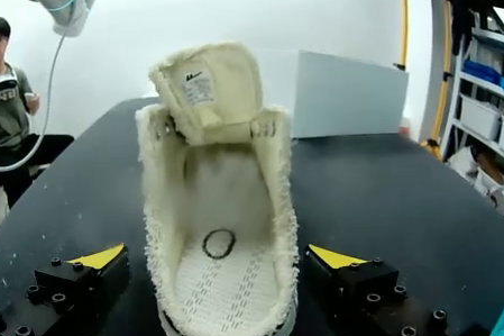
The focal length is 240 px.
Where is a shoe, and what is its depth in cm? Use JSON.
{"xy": [218, 226], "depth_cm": 17.7}
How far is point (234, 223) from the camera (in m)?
0.179
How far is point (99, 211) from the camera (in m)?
0.209
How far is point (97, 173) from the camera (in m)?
0.276
